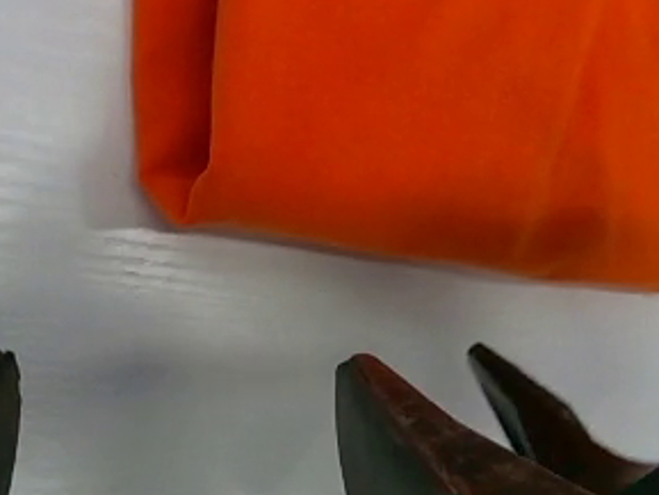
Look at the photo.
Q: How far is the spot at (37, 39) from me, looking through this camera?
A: about 20.6 cm
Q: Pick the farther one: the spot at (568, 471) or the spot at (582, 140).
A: the spot at (582, 140)
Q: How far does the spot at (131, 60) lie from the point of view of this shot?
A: about 22.1 cm
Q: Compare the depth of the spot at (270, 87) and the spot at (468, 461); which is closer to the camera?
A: the spot at (468, 461)
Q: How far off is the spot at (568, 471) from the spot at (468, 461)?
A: about 10.1 cm
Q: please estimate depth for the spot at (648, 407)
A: about 35.3 cm
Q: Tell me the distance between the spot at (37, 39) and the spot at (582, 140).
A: about 15.8 cm
